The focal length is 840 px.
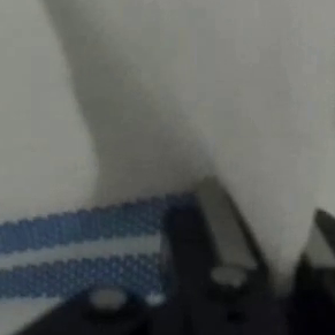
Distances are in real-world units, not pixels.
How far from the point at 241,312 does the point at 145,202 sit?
0.054m

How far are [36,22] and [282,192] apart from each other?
5.6cm

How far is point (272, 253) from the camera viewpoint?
0.144m

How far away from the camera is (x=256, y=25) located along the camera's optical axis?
0.502ft

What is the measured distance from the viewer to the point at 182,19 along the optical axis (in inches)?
6.11

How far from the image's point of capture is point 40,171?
167mm

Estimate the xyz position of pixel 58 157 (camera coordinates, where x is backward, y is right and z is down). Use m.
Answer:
(-0.166, -0.022, -0.002)

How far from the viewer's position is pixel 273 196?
5.89 inches

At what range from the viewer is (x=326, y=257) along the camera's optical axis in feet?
0.459

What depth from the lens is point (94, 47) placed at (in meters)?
0.160

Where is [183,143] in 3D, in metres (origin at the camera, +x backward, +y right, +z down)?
(-0.161, 0.003, -0.005)

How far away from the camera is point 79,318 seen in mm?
117

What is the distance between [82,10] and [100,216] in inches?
1.60

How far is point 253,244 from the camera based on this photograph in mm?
145

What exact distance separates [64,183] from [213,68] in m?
0.038

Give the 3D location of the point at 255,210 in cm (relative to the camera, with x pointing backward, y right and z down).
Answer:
(-15.0, 1.5, 0.7)
